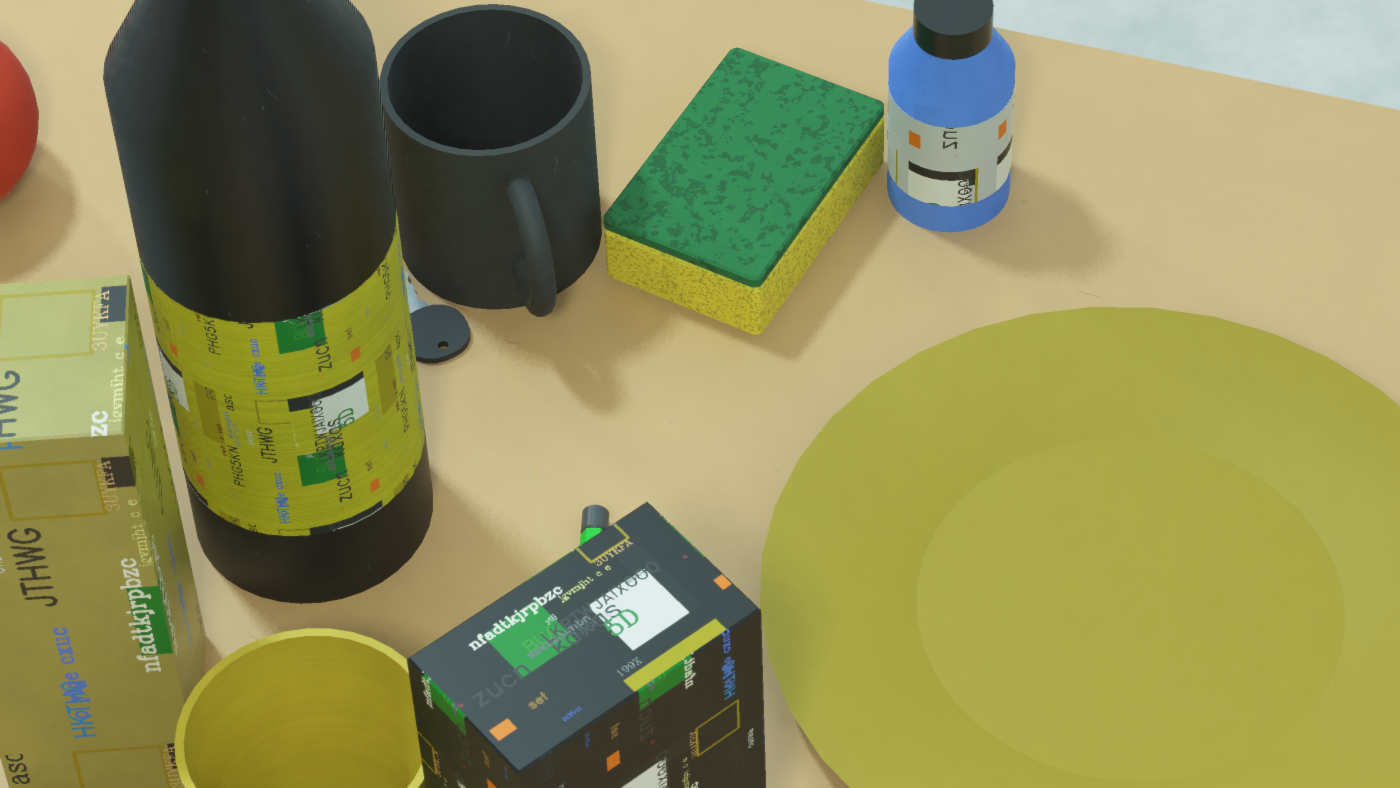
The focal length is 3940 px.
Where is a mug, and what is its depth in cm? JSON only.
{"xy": [501, 197], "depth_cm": 146.3}
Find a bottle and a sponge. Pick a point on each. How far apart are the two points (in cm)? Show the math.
Bottle: at (950, 117), depth ~ 148.1 cm
Sponge: at (744, 190), depth ~ 150.1 cm
Gap across the image ~ 8.2 cm
Depth gap = 150.1 - 148.1 = 2.0 cm
Distance = sqrt(gap across the image**2 + depth gap**2) = sqrt(8.2**2 + 2.0**2) = 8.4 cm
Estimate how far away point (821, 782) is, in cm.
136.8
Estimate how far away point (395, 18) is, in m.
1.614
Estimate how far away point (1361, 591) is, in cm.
140.6
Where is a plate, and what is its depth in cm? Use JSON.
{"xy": [1096, 564], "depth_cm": 142.0}
